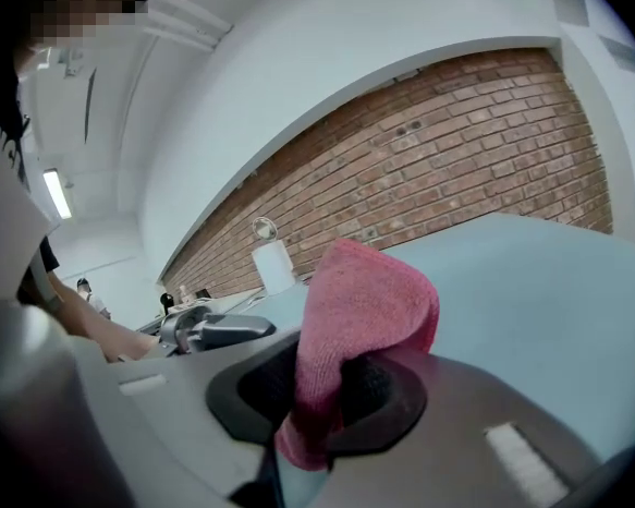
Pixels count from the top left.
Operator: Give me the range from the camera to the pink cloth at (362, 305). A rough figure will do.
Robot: 3 inches.
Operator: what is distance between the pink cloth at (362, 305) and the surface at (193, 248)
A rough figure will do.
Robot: 77 inches.
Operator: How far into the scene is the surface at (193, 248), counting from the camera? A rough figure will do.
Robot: 59 inches.
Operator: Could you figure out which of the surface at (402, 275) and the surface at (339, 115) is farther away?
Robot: The surface at (339, 115).
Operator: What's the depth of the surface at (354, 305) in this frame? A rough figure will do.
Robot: 3 inches.
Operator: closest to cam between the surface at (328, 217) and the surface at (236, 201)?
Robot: The surface at (328, 217).
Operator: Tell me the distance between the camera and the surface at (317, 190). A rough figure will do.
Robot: 30 inches.
